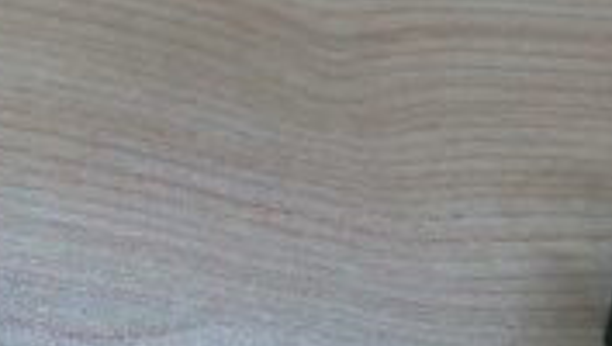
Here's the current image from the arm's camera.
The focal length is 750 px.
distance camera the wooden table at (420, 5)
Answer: 5 inches
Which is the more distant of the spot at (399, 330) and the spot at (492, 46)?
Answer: The spot at (492, 46)
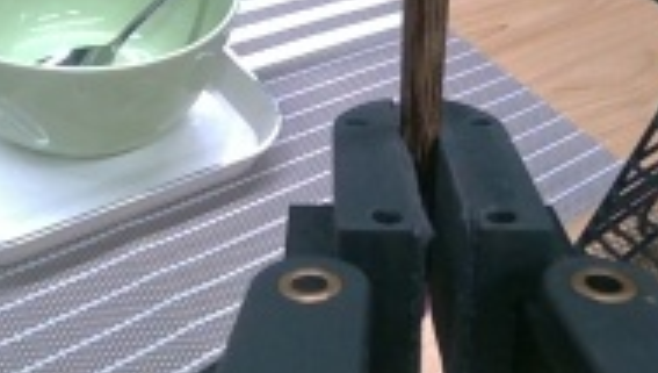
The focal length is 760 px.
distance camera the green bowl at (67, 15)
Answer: 13 inches
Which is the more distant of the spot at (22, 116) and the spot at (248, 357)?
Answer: The spot at (22, 116)
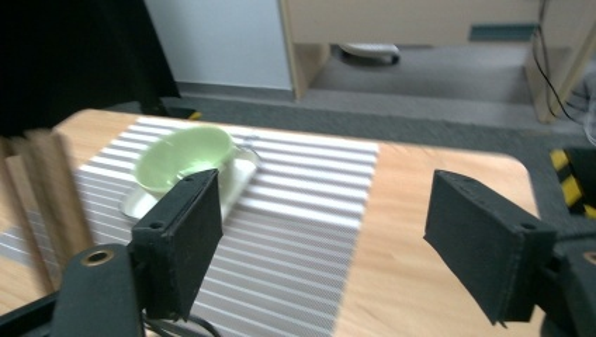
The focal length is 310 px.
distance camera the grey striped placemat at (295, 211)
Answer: 14 inches
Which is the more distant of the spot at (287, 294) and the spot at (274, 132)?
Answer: The spot at (274, 132)
